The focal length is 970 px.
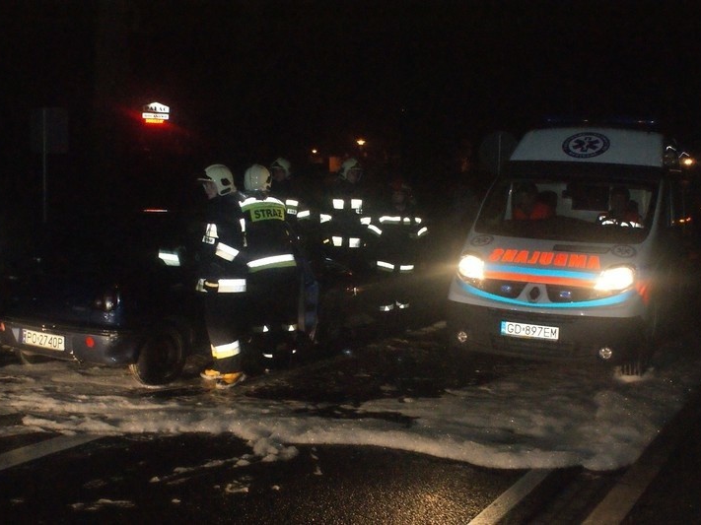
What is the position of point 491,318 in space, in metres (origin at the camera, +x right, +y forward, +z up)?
(1.25, 8.61, -0.50)

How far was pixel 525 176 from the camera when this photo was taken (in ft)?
31.1

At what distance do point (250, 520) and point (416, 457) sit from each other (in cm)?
153

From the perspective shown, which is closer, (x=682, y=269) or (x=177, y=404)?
(x=177, y=404)

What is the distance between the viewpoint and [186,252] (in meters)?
8.56

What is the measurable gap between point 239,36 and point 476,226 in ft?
42.6

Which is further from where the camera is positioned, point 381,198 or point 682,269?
point 381,198

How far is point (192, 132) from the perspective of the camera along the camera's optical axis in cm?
3310

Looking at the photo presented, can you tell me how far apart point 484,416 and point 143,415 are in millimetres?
2578

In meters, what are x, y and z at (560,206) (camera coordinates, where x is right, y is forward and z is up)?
(2.27, 10.45, 0.61)

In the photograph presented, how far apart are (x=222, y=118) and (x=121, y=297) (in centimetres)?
1372

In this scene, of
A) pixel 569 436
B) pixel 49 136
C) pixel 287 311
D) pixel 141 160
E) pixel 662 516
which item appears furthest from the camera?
pixel 141 160

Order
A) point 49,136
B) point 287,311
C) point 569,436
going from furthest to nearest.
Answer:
point 49,136 > point 287,311 > point 569,436

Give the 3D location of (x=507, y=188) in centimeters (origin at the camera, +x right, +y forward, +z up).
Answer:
(158, 979, 75)

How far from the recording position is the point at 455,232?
13.7 m

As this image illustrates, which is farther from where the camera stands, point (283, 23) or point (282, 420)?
point (283, 23)

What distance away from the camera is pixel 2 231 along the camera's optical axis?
17.3 m

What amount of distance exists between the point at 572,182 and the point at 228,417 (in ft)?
13.8

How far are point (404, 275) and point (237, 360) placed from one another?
4.64 meters

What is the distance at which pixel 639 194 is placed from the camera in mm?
10097

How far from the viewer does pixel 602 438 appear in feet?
22.7

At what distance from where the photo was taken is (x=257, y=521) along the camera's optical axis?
17.2 feet

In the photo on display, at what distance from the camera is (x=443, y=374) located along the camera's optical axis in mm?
9100
